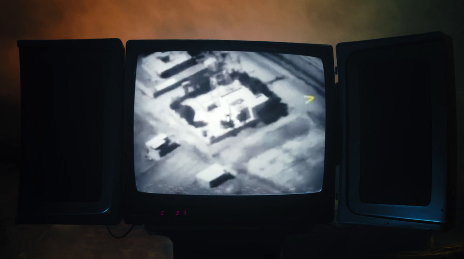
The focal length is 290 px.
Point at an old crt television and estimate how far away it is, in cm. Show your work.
Position in the image: (237, 132)
Edges: (23, 132), (455, 132)
Apparent span = 455 - 23 = 432 px
Physical span ≈ 97.9 cm
Distance = focal length * physical span / apparent span = 290 * 97.9 / 432 = 65.7 cm
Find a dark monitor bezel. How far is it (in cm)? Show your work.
Position in the image: (228, 203)
Edges: (124, 138), (333, 173)
Apparent span = sqrt((333 - 124)^2 + (173 - 138)^2) = 212 px
Physical span ≈ 48.1 cm
Distance = focal length * physical span / apparent span = 290 * 48.1 / 212 = 65.8 cm
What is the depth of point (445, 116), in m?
0.59
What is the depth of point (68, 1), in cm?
94.6
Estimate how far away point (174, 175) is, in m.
0.66
